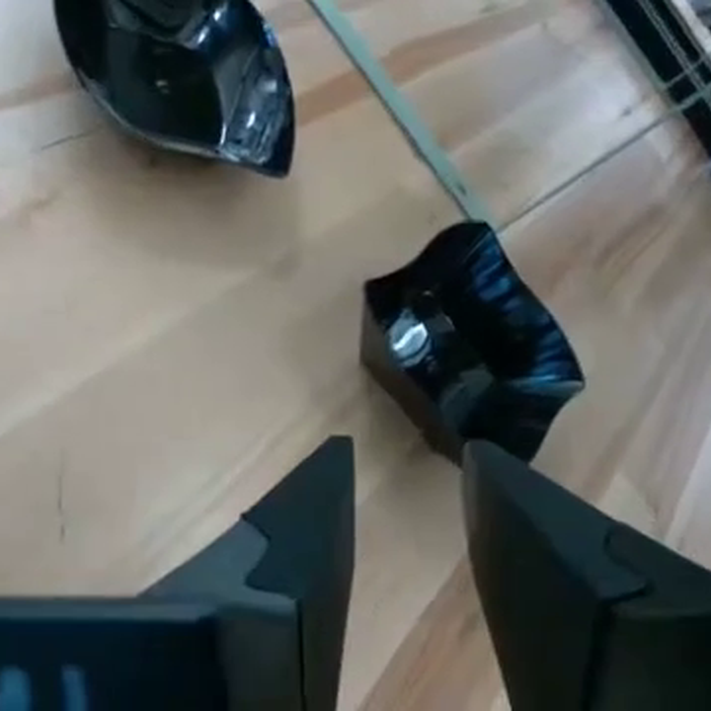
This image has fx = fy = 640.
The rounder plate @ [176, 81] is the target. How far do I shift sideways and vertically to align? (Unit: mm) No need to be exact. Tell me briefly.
You'd go 77 millimetres left and 71 millimetres up.

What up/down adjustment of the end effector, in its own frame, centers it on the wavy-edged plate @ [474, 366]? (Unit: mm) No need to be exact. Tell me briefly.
Move the gripper 42 millimetres down.

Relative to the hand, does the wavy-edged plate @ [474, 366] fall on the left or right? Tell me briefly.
The answer is right.

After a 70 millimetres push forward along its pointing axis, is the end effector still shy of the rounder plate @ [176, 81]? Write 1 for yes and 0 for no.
1

